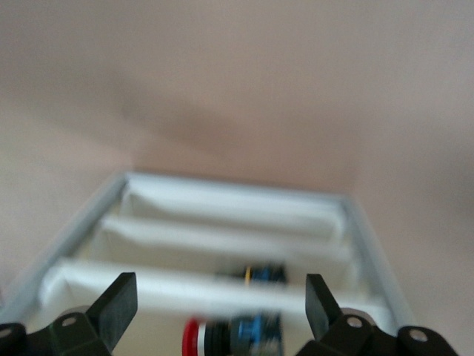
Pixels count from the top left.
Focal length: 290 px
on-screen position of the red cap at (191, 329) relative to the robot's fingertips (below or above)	below
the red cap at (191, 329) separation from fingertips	88 mm
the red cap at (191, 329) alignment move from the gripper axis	left 28 mm and down 61 mm
